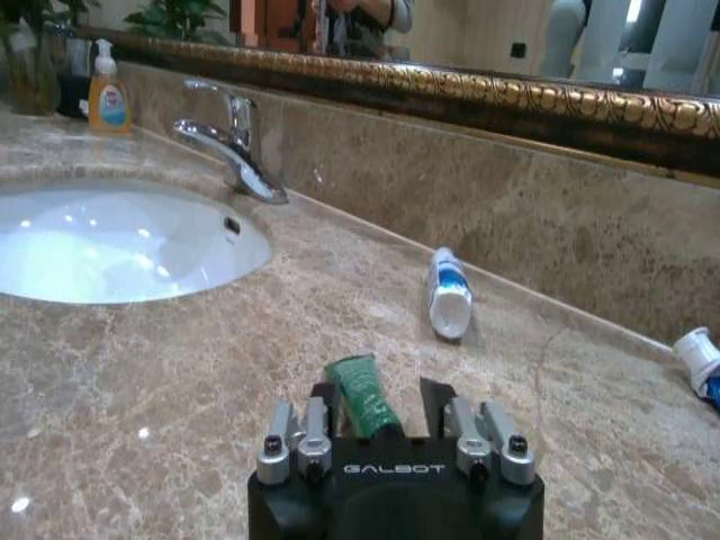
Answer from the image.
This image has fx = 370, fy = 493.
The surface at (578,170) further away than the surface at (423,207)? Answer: no
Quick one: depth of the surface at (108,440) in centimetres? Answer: approximately 19.7 centimetres
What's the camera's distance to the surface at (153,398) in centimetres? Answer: approximately 22.5 centimetres
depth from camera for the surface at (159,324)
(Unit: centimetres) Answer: approximately 28.9 centimetres
